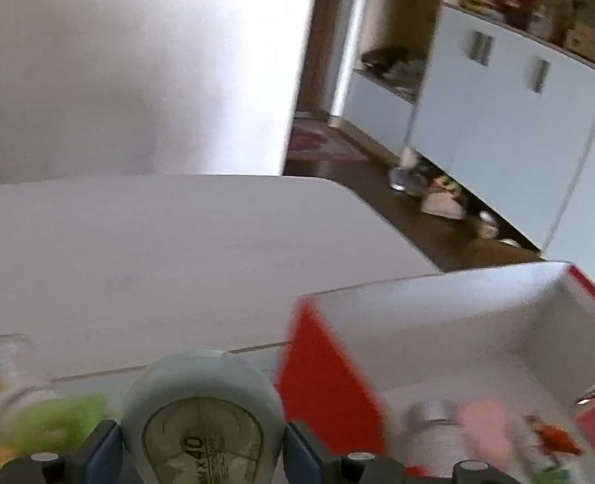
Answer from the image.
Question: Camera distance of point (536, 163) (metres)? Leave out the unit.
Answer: 1.993

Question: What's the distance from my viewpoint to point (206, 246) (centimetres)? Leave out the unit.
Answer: 49.1

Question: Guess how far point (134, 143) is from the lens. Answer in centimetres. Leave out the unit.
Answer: 122.1

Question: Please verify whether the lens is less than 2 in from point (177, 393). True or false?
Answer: false

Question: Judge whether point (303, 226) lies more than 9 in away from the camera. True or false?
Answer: true

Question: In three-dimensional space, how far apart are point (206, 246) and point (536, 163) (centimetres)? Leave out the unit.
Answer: 189.4

